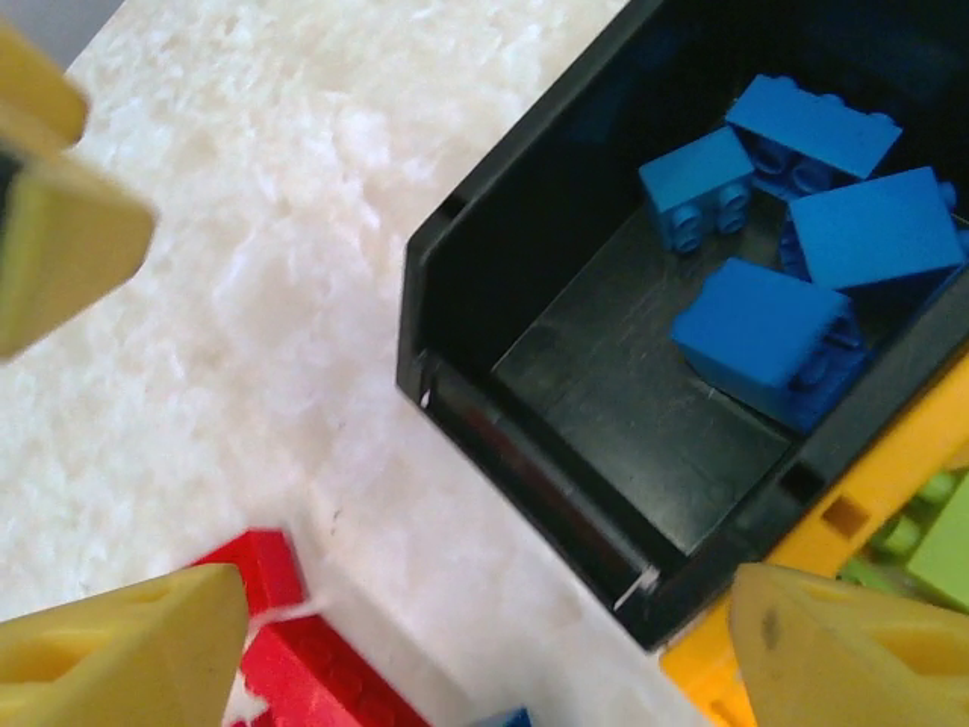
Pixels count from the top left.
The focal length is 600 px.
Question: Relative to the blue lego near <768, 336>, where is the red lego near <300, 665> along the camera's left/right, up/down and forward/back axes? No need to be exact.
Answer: 14 cm left, then 11 cm down, then 3 cm forward

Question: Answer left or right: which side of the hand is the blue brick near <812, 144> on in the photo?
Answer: Right

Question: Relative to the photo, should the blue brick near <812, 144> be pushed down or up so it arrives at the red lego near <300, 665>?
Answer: Down

